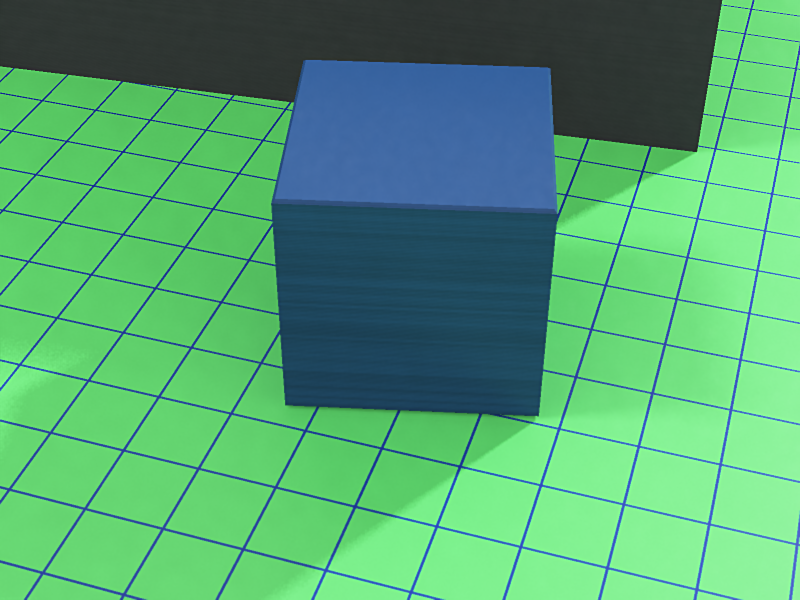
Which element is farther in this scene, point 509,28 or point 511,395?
point 509,28

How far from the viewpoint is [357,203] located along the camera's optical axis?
0.991ft

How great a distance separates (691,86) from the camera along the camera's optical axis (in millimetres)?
418

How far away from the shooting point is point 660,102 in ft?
1.39

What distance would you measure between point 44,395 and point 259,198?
98 millimetres

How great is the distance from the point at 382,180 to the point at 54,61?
0.20 metres

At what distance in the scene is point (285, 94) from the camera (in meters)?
0.45

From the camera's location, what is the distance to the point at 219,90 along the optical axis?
0.46m

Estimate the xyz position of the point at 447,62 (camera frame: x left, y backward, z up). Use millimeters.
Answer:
(-15, -432, 74)

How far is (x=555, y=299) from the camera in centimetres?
37.5

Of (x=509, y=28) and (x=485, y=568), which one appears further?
(x=509, y=28)

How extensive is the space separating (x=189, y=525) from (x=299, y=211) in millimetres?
76

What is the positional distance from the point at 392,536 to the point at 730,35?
0.26 metres

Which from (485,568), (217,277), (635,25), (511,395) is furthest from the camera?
(635,25)

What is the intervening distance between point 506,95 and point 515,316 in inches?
2.23

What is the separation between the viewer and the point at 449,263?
310 mm

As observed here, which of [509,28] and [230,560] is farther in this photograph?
[509,28]

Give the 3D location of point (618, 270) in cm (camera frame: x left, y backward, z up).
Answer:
(-6.1, -38.5, 0.8)

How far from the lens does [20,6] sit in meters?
0.46

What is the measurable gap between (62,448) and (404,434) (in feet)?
0.27

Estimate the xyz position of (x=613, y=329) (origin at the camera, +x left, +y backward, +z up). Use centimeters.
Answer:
(-5.7, -36.6, -0.8)

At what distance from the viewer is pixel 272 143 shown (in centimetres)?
43.5

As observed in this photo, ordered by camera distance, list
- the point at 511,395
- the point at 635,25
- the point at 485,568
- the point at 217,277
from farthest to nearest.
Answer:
1. the point at 635,25
2. the point at 217,277
3. the point at 511,395
4. the point at 485,568
